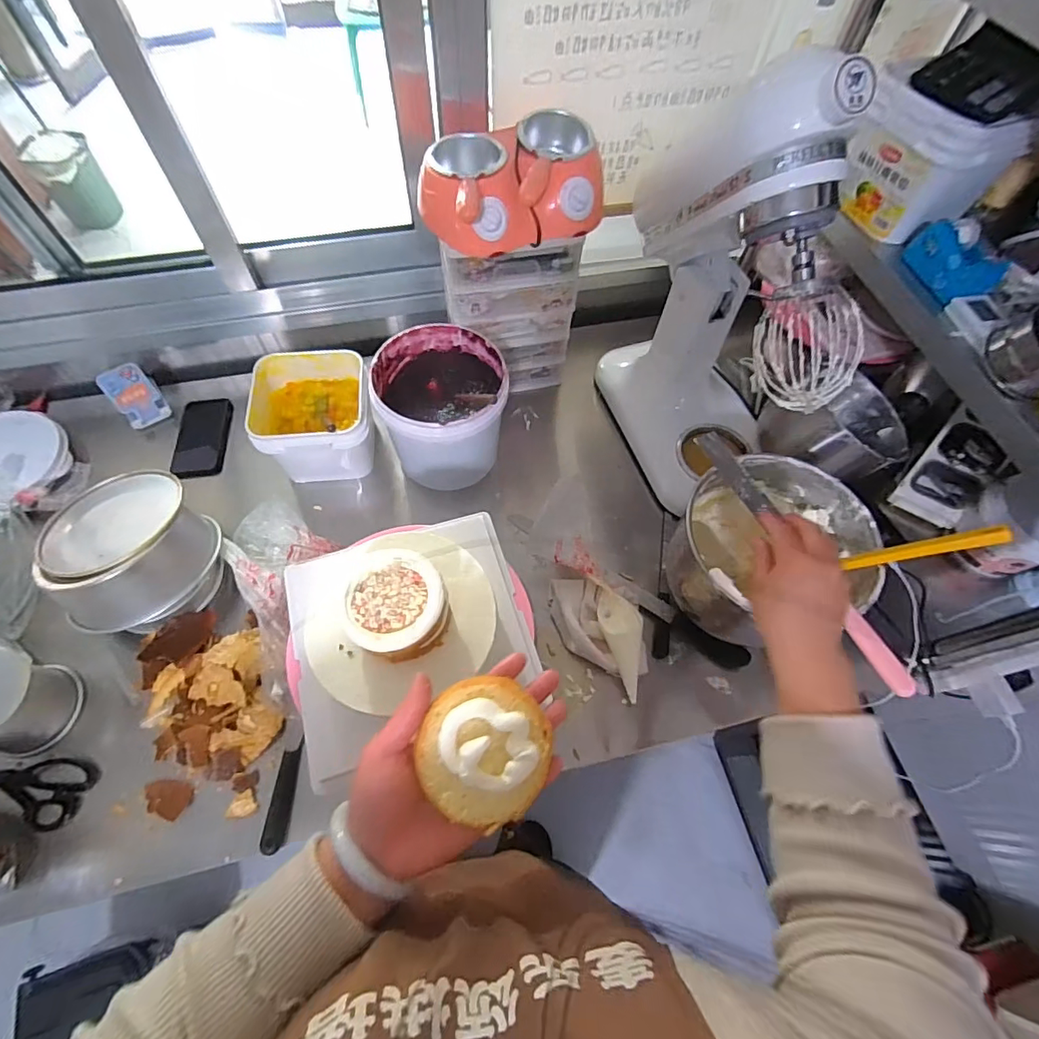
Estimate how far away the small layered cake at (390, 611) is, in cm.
50.0
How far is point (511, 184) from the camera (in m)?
0.61
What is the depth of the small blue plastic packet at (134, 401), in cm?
84.3
